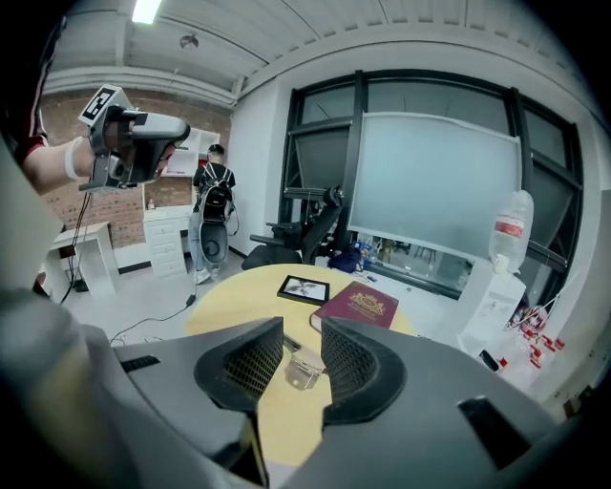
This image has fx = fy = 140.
Looking at this photo, what's the depth of the surface at [331, 191]? Report lengths in inches. Roughly is fine. Answer in a sentence. Answer: Its depth is about 39 inches.
Roughly how far is the surface at [245, 265] from the surface at [317, 307] in the actual scene? Report lengths in inches. Roughly is fine. Tell me briefly. Answer: 33 inches or so.
What depth would a depth sensor at the camera report for the surface at [360, 149]? Report lengths in inches. Roughly is fine. Tell me briefly. Answer: Roughly 49 inches from the viewpoint.
Is the surface at [181, 263] further away from the camera than the surface at [320, 235]? Answer: Yep.
Tell me the distance between the surface at [331, 191] and the surface at [320, 235]. Report lengths in inches. Roughly is fine. Answer in a sentence. Answer: I get 13 inches.
Identify whichever of the surface at [245, 265] and the surface at [208, 128] lies farther from the camera. Answer in a sentence. Answer: The surface at [208, 128] lies farther out.
